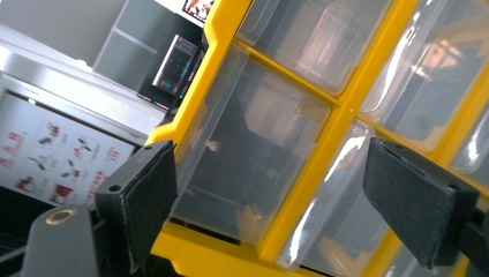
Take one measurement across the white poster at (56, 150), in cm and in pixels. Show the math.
Actual size ≈ 39.8 cm
Endpoints: (37, 198), (69, 120)
Size in pixels = √((69 − 37)² + (198 − 120)²) = 84 px
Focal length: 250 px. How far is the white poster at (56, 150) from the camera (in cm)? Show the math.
Depth = focal length × actual size / size in pixels = 250 × 39.8 / 84 = 118.5 cm
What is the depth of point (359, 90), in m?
0.17
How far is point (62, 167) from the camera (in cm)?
116.9
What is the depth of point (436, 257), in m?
0.07
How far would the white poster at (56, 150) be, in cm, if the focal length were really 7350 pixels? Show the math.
Depth = focal length × actual size / size in pixels = 7350 × 39.8 / 84 = 3482.5 cm
